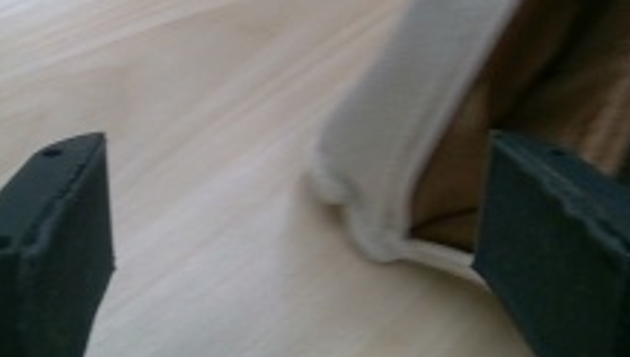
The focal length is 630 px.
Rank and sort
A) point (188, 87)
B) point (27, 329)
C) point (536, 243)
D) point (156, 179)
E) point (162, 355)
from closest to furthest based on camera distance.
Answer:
point (27, 329)
point (536, 243)
point (162, 355)
point (156, 179)
point (188, 87)

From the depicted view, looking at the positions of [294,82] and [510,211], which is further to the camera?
[294,82]

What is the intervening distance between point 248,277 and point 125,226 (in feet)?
0.12

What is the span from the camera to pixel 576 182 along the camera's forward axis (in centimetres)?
8.7

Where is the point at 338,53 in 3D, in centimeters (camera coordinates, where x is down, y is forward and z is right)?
(-4.5, 22.5, 0.8)

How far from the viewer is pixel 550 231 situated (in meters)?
0.09

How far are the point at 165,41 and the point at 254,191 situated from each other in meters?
0.06

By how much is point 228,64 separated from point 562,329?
151 millimetres

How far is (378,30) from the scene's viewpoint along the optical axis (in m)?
0.24

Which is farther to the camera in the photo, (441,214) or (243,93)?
(243,93)

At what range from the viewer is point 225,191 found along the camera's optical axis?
0.605ft

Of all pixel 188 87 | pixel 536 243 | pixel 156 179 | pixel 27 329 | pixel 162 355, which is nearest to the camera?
pixel 27 329

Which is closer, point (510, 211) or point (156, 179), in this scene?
point (510, 211)

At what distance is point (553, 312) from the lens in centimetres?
8.6

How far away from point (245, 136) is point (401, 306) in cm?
6.8

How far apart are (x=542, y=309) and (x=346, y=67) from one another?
0.481 ft

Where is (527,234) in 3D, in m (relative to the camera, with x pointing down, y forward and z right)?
(0.008, 0.091, 0.029)

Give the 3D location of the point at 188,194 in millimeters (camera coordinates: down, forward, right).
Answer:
(5, 181, -37)

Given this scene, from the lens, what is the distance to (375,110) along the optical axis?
0.520 feet

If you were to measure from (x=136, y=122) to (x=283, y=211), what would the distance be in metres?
0.05

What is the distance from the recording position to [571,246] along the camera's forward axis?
0.08m

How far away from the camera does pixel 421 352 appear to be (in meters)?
0.17

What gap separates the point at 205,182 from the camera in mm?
184
